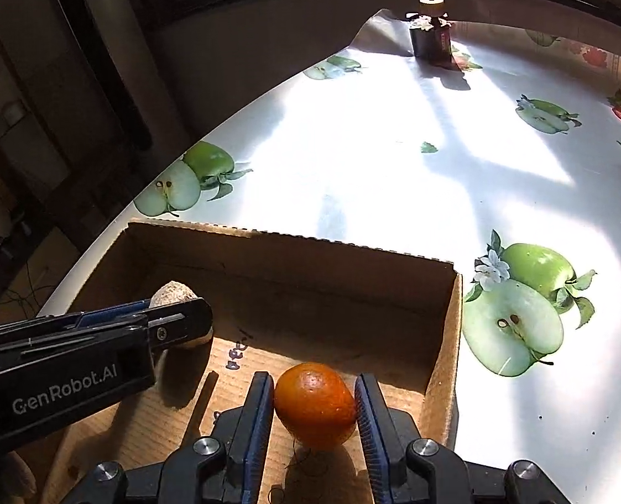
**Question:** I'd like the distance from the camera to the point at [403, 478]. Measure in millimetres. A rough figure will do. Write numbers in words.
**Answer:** Sixty-four millimetres

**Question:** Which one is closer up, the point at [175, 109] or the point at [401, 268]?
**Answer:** The point at [401, 268]

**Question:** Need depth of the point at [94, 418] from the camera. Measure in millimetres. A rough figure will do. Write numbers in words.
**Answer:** One hundred fifty millimetres

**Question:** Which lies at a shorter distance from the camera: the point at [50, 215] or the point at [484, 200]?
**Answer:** The point at [484, 200]

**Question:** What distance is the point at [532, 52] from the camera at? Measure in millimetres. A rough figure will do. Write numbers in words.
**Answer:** Three hundred forty-eight millimetres

